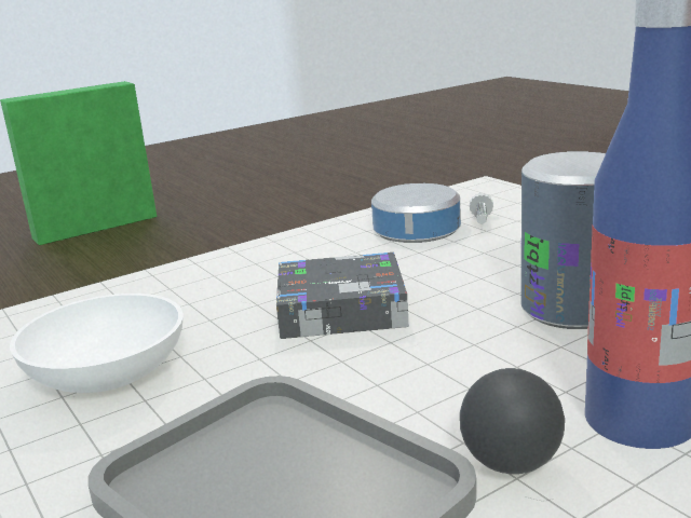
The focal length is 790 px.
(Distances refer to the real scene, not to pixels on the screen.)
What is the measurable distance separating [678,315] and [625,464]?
0.271 feet

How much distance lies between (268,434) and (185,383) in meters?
0.09

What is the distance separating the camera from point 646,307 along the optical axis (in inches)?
15.21

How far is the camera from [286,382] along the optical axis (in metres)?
0.48

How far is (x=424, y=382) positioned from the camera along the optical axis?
19.51 inches

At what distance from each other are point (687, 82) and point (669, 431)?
0.588 feet

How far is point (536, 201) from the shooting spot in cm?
52.7

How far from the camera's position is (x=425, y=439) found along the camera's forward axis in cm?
41.6

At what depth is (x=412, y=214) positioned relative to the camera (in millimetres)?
716

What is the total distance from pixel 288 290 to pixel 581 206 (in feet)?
0.70

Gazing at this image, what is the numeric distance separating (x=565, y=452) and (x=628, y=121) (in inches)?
6.89

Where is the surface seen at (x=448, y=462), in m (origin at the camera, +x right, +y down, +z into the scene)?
(0.052, 0.103, 0.399)

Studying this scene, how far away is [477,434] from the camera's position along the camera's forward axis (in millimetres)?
385

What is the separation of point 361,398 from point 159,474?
0.13m

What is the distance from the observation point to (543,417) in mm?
379

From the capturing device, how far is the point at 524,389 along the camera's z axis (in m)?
0.38

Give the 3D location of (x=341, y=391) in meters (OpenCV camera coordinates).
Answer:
(-0.002, 0.083, 0.494)

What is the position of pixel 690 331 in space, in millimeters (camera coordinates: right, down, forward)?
(172, 36, 391)
